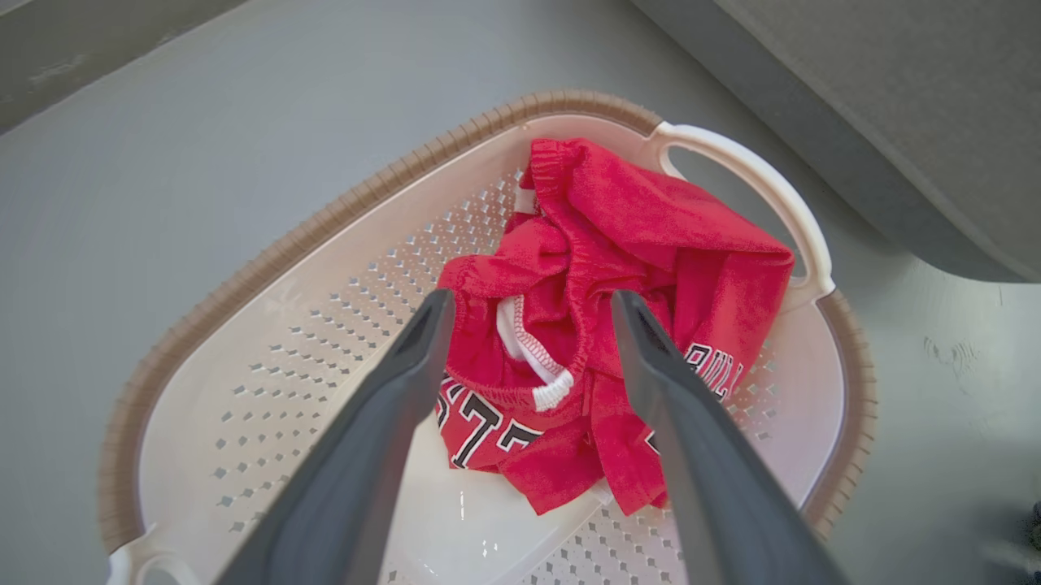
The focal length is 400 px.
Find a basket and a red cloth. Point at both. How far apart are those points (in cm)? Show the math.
Basket: pixel (247, 376), depth: about 18.5 cm
Red cloth: pixel (634, 232), depth: about 16.6 cm
Offset in the image plane: about 18.8 cm
Depth offset = 18.5 - 16.6 = 1.9 cm
Straight-line distance = sqrt(offset in the image plane^2 + depth offset^2) = sqrt(18.8^2 + 1.9^2) = 18.9 cm
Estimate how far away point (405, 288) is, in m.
0.248
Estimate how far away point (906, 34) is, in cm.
19.7
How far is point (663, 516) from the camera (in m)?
0.203
